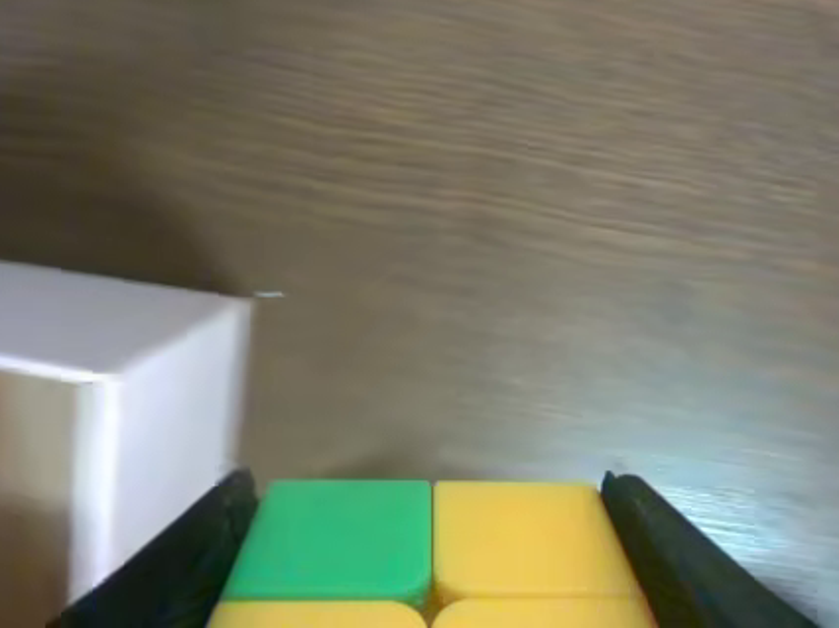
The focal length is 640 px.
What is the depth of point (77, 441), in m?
0.261
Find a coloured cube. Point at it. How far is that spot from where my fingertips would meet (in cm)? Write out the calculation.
Where the fingertips would meet: pixel (432, 505), depth ≈ 9.5 cm
Coloured cube: pixel (335, 548), depth ≈ 7.4 cm
Forward = object depth − fingertip depth = 7.4 − 9.5 = -2.1 cm
Right of the fingertips ≈ -1.1 cm
Down from the fingertips ≈ -0.2 cm
Distance = √(forward² + right² + down²) = √((-2.1)² + (-1.1)² + (-0.2)²) = 2.4 cm
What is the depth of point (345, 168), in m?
0.243
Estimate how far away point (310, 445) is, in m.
0.258
